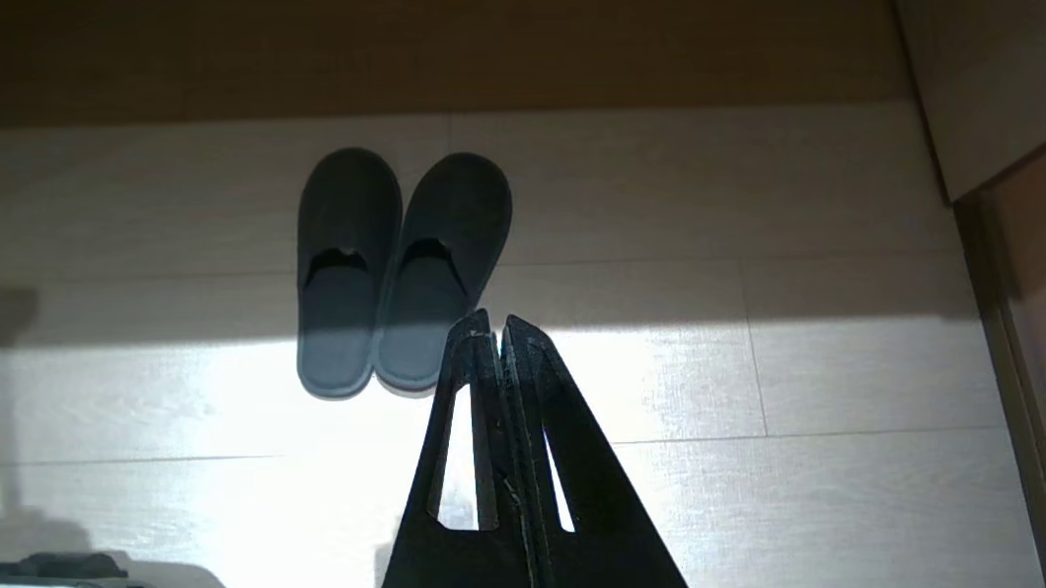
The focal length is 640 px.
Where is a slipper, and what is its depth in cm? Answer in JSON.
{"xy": [350, 200], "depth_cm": 66.0}
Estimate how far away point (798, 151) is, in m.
0.720
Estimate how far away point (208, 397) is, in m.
0.648
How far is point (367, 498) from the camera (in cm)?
62.2
